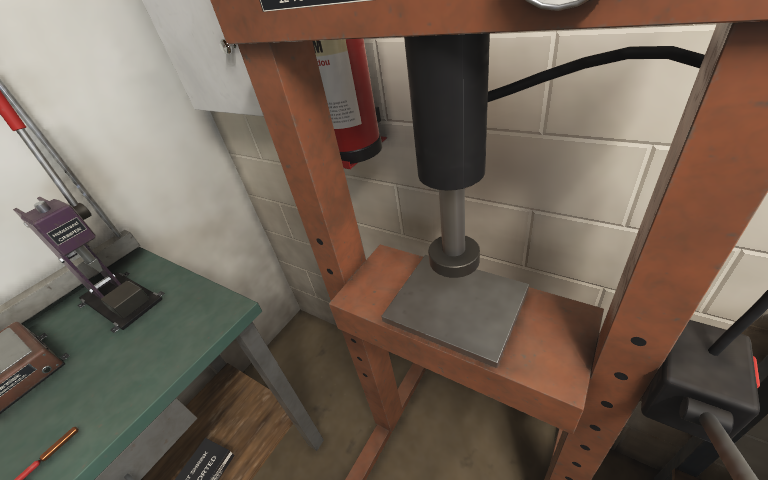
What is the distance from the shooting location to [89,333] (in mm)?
977

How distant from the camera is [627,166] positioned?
733mm

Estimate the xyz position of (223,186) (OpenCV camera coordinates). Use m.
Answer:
(-0.669, -0.223, 1.503)

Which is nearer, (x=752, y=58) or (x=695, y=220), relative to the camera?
(x=752, y=58)

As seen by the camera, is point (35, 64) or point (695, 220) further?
point (35, 64)

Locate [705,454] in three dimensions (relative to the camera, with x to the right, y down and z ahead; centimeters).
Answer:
(88.9, 59.3, 99.8)

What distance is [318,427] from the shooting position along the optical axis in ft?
5.157

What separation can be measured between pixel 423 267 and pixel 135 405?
0.712 metres

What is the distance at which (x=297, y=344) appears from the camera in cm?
192.8

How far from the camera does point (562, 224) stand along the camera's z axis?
0.889 meters

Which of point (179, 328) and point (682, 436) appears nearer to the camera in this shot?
point (179, 328)

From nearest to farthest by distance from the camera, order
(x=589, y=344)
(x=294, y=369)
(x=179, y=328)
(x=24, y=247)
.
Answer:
(x=589, y=344), (x=179, y=328), (x=24, y=247), (x=294, y=369)

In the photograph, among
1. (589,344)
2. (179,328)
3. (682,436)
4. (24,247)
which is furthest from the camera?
(682,436)

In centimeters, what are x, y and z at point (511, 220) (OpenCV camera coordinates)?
(33.9, -5.2, 96.0)

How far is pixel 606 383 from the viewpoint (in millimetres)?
641

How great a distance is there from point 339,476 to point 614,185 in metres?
1.394

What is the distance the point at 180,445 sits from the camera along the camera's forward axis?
1.377 m

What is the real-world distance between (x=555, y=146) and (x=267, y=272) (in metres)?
1.467

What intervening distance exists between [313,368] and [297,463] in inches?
16.77

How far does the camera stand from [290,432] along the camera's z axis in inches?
61.94

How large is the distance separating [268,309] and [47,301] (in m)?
0.940

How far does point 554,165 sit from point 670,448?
1.076 meters

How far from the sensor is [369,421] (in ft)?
5.116
